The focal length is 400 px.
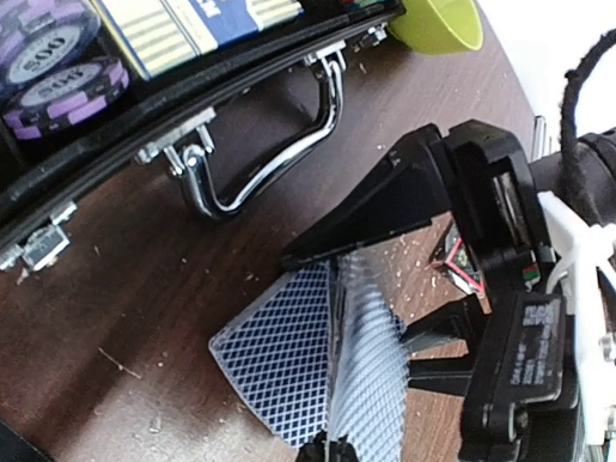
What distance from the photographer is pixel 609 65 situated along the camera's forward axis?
0.47 metres

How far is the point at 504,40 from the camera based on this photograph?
522mm

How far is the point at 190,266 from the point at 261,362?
48 millimetres

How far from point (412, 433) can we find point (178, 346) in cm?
16.1

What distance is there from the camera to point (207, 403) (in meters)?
0.14

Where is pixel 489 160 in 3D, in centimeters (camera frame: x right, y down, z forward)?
(5.7, -2.3, 11.7)

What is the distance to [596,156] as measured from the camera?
125 millimetres

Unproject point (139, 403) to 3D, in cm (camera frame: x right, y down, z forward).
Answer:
(-6.0, 6.0, 12.4)

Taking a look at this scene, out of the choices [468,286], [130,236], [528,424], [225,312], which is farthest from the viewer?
[468,286]

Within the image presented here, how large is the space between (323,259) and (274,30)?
0.334 feet

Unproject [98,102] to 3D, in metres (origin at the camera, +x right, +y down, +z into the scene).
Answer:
(-0.056, -0.035, 0.094)

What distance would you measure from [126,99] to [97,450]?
0.12 m

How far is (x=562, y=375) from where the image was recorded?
6.6cm

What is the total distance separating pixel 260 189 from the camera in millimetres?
166

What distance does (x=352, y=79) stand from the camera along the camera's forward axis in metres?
0.24

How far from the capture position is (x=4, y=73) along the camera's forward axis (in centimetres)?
8.5

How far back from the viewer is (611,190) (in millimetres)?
118

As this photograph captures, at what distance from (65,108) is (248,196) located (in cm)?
8.3

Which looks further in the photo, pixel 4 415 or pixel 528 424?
pixel 4 415

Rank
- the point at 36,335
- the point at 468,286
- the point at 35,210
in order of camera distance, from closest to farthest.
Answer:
the point at 35,210 < the point at 36,335 < the point at 468,286

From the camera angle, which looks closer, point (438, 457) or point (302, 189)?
point (302, 189)

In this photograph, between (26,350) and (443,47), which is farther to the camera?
(443,47)

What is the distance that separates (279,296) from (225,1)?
0.12 meters
